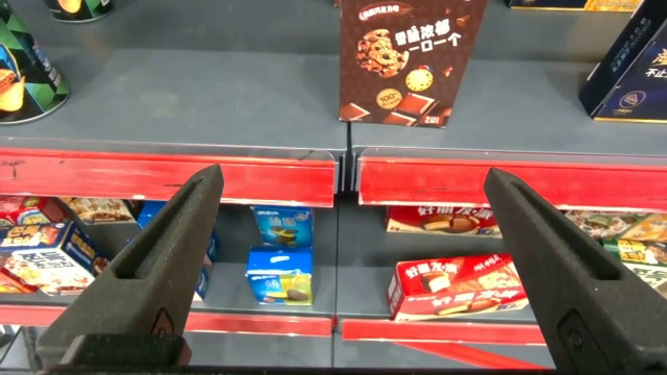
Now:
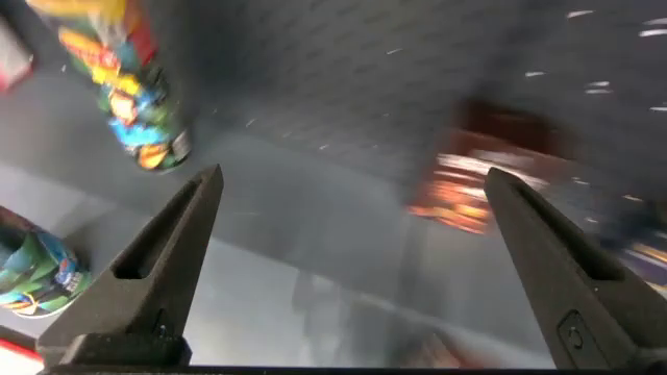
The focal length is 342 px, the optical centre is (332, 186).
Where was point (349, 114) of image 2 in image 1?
out of view
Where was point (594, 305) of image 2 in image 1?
on the gripper
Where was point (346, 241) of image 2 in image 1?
[282, 26]
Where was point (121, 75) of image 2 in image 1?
out of view
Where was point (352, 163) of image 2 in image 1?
out of view
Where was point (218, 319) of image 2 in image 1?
[162, 93]
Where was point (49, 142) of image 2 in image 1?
out of view
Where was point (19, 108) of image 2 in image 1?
out of view
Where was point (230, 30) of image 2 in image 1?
out of view
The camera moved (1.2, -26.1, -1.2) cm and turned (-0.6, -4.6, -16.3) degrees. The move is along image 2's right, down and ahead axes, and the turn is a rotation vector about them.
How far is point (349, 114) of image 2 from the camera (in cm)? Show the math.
Same point in image 1: out of view, so can't triangulate
Depth ~ 38.1 cm
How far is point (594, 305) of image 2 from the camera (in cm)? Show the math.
Same point in image 1: it moves with the camera, so can't triangulate
Depth ~ 7.1 cm
